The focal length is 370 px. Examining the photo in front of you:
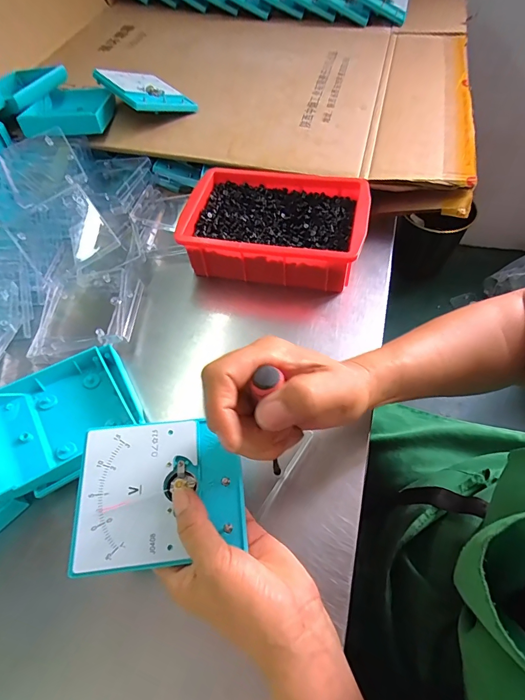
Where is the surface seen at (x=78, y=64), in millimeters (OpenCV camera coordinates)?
(-296, -459, 605)

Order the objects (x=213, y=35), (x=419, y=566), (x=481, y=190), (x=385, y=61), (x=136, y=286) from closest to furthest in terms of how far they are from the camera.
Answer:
(x=419, y=566) < (x=136, y=286) < (x=385, y=61) < (x=213, y=35) < (x=481, y=190)

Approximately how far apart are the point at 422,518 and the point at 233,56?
0.749 metres

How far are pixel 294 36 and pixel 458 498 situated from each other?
0.756 metres

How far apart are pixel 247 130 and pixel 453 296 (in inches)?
43.34

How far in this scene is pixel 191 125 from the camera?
20.35 inches

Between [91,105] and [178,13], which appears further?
[178,13]

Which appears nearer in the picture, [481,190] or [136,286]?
[136,286]

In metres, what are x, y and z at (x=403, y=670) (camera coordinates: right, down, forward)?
(0.120, 0.274, 0.306)

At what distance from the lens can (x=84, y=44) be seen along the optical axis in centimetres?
63.7

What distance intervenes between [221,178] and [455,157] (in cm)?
29.2

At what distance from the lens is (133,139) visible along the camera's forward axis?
0.496 metres

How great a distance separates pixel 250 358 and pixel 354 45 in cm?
69.6

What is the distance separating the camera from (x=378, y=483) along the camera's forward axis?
0.528 metres

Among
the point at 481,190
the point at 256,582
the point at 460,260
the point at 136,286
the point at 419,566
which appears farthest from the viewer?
the point at 460,260

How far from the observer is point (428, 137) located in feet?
1.558

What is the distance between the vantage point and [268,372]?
0.198 meters

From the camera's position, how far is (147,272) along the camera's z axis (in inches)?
18.91

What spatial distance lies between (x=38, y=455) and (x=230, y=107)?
529 millimetres

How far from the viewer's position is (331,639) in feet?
0.711

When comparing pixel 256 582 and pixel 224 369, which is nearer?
pixel 224 369

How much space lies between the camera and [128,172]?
0.523 metres

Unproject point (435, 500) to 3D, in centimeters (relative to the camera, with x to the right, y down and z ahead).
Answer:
(17.9, 15.6, 37.4)
